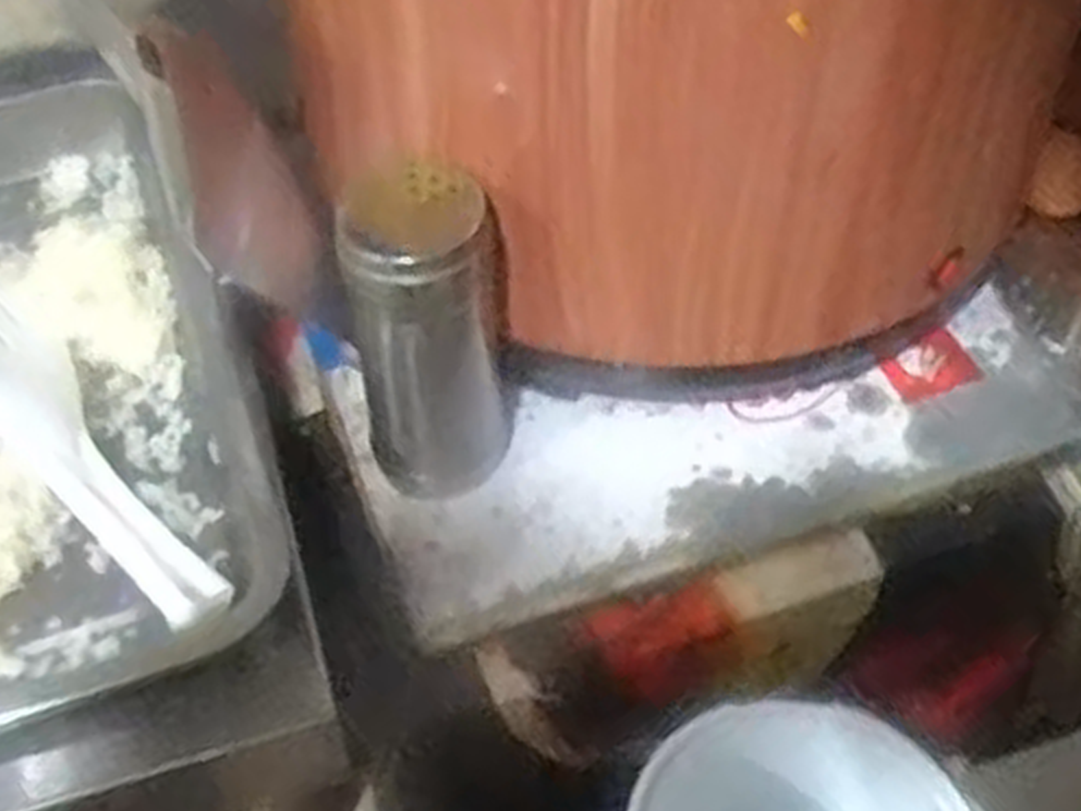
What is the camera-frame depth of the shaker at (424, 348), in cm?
60.3
